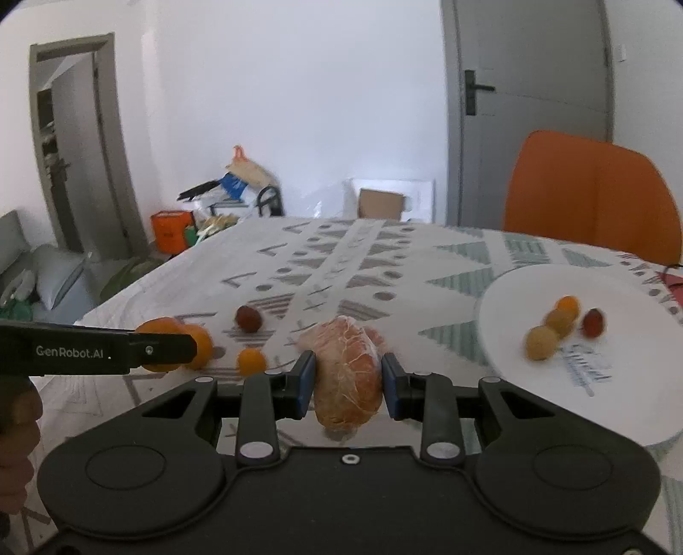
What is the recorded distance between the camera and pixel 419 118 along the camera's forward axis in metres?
1.439

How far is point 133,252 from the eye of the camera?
2.438 m

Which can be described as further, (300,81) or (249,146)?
(249,146)

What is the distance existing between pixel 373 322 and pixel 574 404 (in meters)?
0.178

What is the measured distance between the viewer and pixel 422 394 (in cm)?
9.2

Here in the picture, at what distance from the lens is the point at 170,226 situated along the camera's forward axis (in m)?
2.203

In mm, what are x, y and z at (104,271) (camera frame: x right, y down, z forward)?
(-2212, -99, 2230)

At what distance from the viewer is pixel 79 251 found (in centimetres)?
234.1

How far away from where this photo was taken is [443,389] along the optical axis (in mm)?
85

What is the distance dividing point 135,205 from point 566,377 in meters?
2.950

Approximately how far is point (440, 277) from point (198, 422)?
0.981 feet

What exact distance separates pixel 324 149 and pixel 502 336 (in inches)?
66.76

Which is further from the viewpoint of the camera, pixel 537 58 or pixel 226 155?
pixel 226 155

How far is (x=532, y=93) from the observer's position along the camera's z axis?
45.45 inches

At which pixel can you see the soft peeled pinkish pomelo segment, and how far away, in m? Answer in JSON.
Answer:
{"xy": [348, 376], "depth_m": 0.119}

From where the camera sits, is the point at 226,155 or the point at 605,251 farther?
the point at 226,155

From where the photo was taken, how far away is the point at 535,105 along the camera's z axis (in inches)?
46.41

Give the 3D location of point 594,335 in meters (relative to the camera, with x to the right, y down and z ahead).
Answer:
(0.207, 0.045, 0.211)
